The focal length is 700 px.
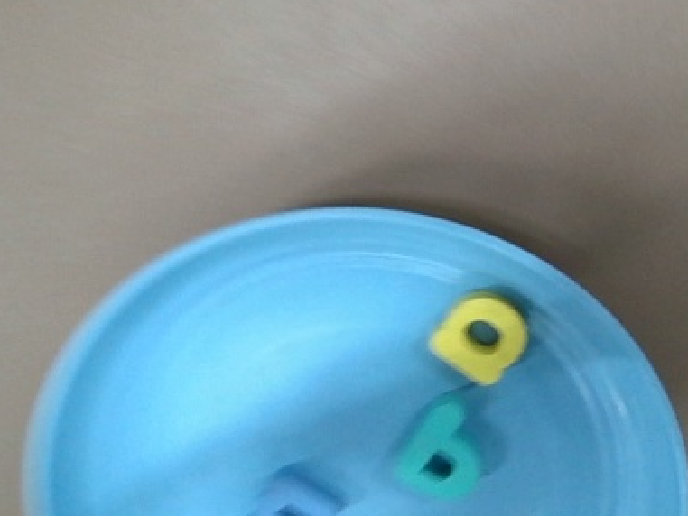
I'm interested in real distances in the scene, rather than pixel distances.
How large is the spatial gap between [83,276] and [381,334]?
94 millimetres

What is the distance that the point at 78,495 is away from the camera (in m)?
0.222

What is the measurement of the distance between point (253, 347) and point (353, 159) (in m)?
0.063

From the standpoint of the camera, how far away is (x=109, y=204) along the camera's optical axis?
0.717 feet

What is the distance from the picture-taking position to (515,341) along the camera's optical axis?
0.644 ft

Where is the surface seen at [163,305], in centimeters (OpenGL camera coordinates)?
(-5.1, -1.4, -20.8)

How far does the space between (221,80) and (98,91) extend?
0.036m

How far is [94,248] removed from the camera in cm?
22.2

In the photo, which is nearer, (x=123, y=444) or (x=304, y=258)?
(x=304, y=258)

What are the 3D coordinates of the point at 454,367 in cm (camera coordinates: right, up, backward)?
(3.3, -3.3, -20.8)

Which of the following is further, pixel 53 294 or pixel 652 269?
pixel 53 294

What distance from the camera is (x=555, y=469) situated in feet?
0.685

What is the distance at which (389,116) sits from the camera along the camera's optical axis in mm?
202

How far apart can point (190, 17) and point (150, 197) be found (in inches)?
2.07

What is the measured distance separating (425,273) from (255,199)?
55 mm

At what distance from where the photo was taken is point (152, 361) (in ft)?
0.705

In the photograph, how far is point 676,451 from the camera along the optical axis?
7.40 inches

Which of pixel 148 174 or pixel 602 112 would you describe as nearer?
pixel 602 112

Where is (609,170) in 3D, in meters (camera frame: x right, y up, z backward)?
(0.077, 0.026, -0.198)

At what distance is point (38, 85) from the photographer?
0.213 metres

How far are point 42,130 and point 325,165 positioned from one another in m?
0.083
